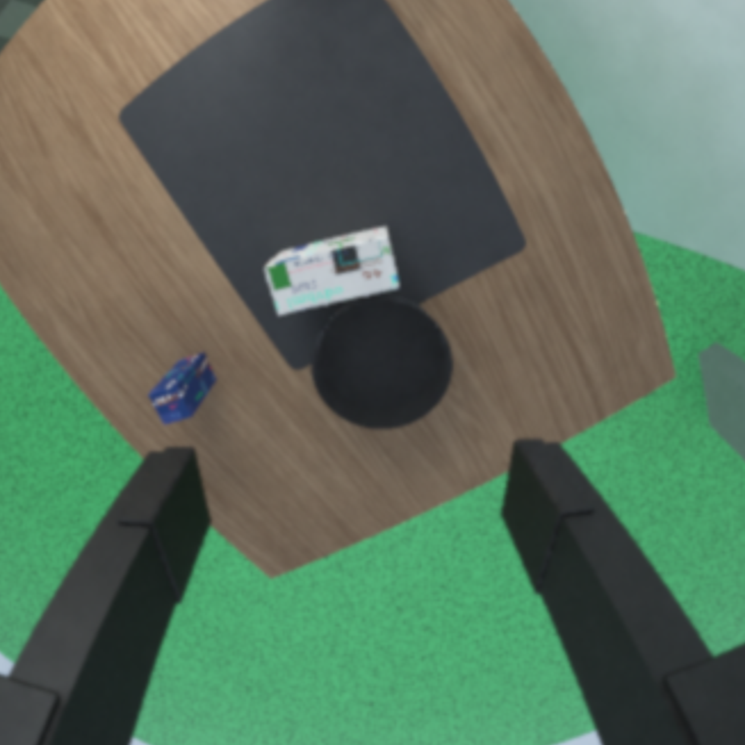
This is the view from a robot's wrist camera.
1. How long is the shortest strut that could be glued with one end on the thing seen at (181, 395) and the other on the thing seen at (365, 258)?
0.111 metres
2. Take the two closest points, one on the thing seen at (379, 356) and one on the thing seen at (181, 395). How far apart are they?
0.107 metres
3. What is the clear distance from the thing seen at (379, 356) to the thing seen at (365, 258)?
0.013 metres
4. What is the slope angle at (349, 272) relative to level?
0 deg
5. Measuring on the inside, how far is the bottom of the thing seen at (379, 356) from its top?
0.033 metres
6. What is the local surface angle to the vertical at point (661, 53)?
0 deg
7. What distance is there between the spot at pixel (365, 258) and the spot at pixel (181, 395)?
0.194 metres
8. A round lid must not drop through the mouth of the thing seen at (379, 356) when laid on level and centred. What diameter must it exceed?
0.124 metres
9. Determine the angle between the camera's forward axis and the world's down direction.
25 deg
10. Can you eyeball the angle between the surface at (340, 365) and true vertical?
90 deg
